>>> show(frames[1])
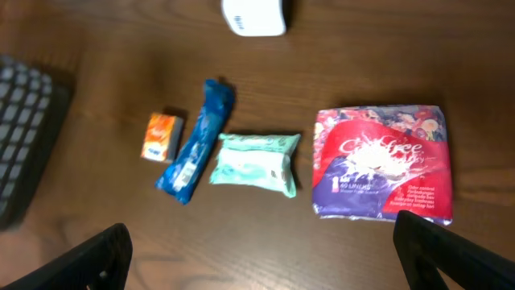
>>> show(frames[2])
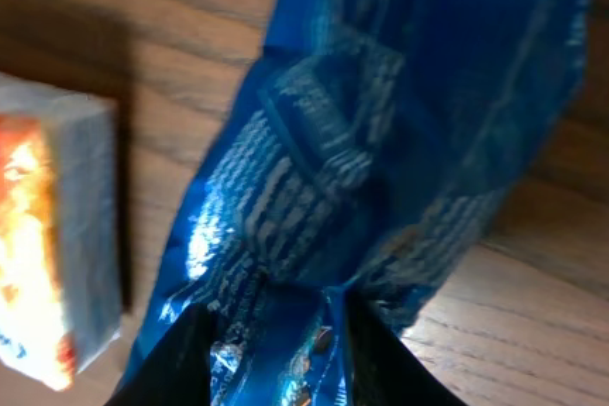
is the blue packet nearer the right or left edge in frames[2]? right
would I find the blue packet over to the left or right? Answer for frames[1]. left
